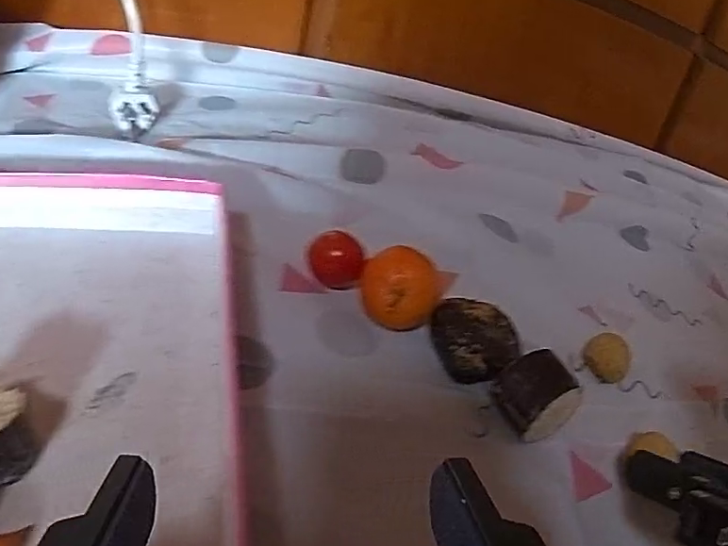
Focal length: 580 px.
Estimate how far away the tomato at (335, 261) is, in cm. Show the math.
Actual span ≈ 2.8 cm
Edge pixels: (317, 280), (357, 239)
Apparent span = √((357 − 317)² + (280 − 239)²) = 57 px
Depth = focal length × actual span ÷ apparent span = 580 × 2.8 ÷ 57 = 28.5 cm
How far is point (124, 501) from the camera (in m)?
0.104
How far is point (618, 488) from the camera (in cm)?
23.2
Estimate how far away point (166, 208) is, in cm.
29.1
